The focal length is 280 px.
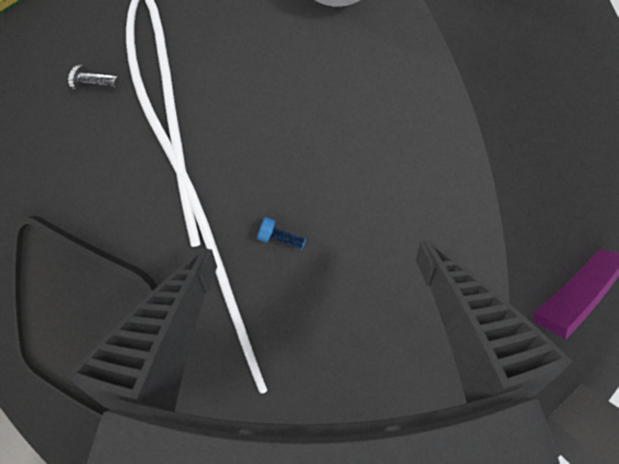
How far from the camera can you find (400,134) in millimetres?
187

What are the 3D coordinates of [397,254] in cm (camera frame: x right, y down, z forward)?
(6.6, 1.7, 20.0)

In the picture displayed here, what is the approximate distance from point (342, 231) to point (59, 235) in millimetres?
218

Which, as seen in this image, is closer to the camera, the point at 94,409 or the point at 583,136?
the point at 94,409

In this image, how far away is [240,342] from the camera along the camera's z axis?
19.3cm

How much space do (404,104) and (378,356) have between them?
0.659ft

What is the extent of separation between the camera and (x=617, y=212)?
1.13 m

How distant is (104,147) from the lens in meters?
0.16

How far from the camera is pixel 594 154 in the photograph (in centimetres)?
101.1

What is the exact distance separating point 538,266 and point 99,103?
1547 millimetres

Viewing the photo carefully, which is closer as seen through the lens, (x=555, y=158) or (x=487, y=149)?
(x=487, y=149)

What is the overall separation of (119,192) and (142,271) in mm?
59

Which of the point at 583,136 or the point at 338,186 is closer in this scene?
the point at 338,186

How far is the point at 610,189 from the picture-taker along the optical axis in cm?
108.4

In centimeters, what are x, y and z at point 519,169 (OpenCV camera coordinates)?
(89.1, -26.4, 92.2)

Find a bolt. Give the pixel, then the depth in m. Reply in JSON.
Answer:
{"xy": [82, 77], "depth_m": 0.135}

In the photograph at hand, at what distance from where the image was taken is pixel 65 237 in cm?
15.3

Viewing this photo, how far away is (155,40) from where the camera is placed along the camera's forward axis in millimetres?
151
